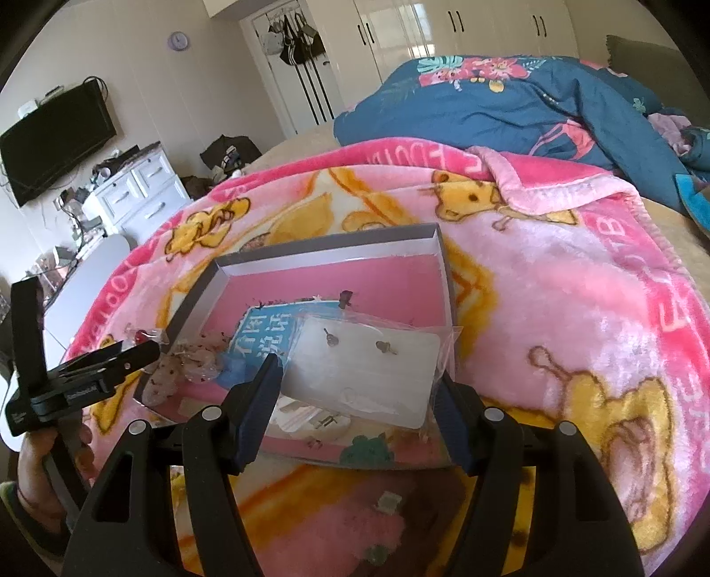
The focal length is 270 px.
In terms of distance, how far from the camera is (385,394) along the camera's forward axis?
101 millimetres

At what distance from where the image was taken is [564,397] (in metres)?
0.14

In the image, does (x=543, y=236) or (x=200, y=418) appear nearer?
(x=200, y=418)

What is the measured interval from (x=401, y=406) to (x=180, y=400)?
246 millimetres

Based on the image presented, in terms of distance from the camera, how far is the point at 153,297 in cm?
40.3

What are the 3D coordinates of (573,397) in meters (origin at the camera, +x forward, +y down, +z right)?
(0.135, 0.075, 0.157)

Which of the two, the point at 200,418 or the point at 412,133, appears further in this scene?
the point at 412,133

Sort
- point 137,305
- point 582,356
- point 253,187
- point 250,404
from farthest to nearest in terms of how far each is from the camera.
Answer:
point 253,187 → point 137,305 → point 582,356 → point 250,404

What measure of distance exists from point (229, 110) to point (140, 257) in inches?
93.57

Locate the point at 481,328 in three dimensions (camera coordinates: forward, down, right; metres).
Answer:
(0.206, 0.030, 0.106)

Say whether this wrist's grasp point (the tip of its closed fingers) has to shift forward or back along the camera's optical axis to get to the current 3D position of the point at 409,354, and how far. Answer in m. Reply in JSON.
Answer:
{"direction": "back", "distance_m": 0.024}

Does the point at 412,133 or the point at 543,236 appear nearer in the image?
the point at 543,236

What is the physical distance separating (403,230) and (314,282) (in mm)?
115

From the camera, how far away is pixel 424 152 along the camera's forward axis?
388mm

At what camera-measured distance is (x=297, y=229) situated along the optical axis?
41.4 cm

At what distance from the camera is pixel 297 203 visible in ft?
1.61

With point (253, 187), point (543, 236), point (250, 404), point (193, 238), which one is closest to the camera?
point (250, 404)

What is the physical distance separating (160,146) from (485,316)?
1.77 metres

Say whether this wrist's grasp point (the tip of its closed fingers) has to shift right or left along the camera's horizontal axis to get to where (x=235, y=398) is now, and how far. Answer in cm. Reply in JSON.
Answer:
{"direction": "left", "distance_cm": 4.0}

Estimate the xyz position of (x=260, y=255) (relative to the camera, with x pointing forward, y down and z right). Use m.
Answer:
(0.338, -0.047, -0.120)

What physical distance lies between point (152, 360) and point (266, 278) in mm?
187

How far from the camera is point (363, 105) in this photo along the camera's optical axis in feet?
1.81

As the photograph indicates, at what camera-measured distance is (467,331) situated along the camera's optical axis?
8.24 inches

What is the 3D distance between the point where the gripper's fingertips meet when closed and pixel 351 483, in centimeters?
9.4

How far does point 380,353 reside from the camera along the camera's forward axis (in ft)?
0.36

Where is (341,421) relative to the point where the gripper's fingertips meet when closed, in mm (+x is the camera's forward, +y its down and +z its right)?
(50, 56, -9)

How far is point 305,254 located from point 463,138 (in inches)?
12.63
